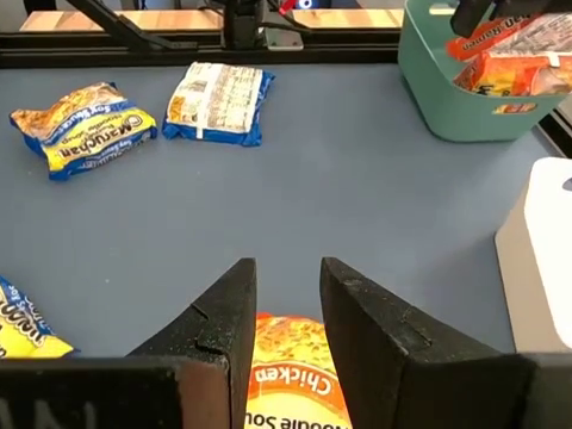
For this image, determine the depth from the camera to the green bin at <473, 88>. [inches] Roughly 15.6 inches from the viewpoint.
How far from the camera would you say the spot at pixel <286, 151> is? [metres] Looks like 0.431 metres.
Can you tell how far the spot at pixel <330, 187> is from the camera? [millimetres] Somewhere near 401 millimetres.
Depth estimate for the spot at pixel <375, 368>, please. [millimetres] 71 millimetres or so.
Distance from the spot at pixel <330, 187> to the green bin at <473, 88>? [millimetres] Around 171 millimetres, point to point.
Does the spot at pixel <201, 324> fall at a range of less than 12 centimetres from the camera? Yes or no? Yes.
